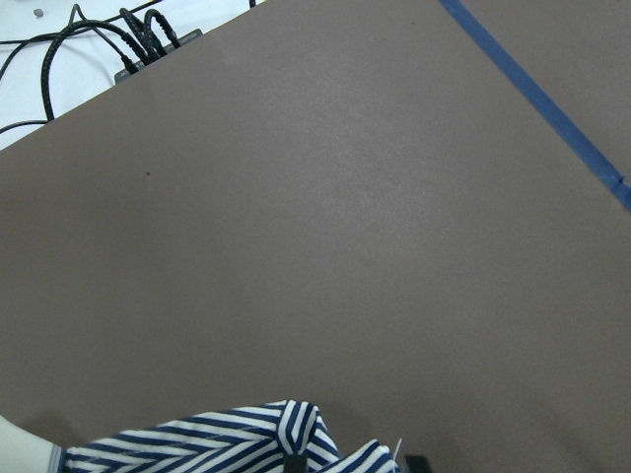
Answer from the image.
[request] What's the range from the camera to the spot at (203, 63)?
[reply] About 30.4 cm.
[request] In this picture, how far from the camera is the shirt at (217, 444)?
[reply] About 21.1 cm.
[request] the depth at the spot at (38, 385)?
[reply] About 24.4 cm.
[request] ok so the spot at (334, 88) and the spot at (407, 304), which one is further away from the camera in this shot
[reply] The spot at (334, 88).
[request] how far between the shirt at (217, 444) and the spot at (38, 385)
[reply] About 10.9 cm.
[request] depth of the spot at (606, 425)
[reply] About 19.4 cm.
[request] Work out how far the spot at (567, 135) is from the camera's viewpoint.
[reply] About 24.3 cm.
